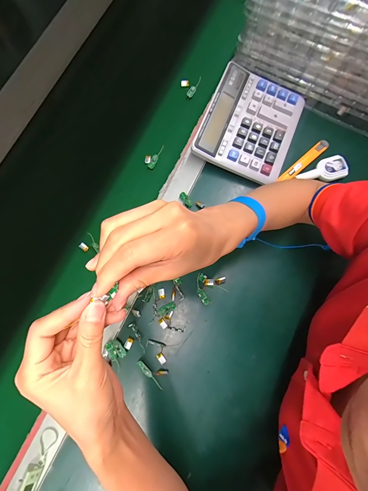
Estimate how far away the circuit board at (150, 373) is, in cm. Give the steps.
Opposite edges: (138, 361), (162, 389)
Actual span ~ 5.6 cm
Apparent span = sqrt((162 - 138)**2 + (389 - 361)**2) = 37 px
Focal length ~ 250 px
Depth = focal length * actual span / apparent span = 250 * 5.6 / 37 = 37.8 cm
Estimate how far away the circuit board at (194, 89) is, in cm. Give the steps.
Opposite edges: (200, 76), (188, 99)
Actual span ~ 5.2 cm
Apparent span = sqrt((200 - 188)**2 + (99 - 76)**2) = 26 px
Depth = focal length * actual span / apparent span = 250 * 5.2 / 26 = 50.0 cm
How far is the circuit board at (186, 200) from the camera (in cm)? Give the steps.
Opposite edges: (180, 193), (190, 208)
Actual span ~ 3.2 cm
Apparent span = sqrt((190 - 180)**2 + (208 - 193)**2) = 18 px
Depth = focal length * actual span / apparent span = 250 * 3.2 / 18 = 44.4 cm
